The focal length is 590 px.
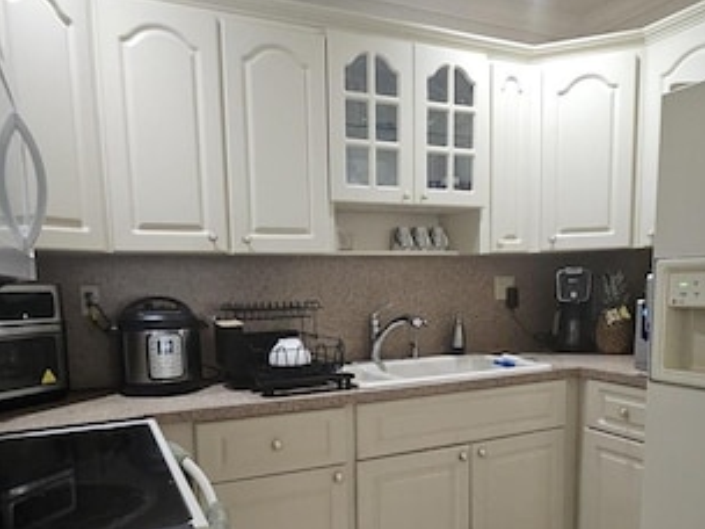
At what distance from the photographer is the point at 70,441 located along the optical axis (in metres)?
1.31

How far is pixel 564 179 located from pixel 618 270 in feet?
1.84

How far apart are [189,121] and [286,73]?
377 millimetres

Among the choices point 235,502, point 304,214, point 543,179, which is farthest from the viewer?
point 543,179

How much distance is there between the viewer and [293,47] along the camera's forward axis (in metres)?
2.14

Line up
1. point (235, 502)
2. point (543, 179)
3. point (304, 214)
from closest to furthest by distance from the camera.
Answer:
1. point (235, 502)
2. point (304, 214)
3. point (543, 179)

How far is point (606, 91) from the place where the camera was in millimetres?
2444

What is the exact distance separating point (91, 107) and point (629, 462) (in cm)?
209

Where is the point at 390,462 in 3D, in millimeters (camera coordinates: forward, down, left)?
(1863, 667, -127)

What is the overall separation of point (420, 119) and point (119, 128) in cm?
106

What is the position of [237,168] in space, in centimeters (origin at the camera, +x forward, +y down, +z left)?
(203, -29, 37)

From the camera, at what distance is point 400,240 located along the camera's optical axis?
8.24ft

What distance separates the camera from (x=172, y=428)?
1.60 metres

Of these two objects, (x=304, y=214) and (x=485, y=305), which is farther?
(x=485, y=305)

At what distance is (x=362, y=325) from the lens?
2478mm

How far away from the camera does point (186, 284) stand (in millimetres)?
2189

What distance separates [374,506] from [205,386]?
2.27 feet

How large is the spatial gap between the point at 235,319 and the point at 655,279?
1399mm

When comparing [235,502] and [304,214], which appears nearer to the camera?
[235,502]

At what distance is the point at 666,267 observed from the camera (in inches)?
64.4

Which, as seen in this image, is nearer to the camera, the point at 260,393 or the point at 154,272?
the point at 260,393

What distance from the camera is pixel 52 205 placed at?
1.71 meters

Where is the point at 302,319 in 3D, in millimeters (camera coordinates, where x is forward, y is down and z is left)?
(2351, 237, 198)
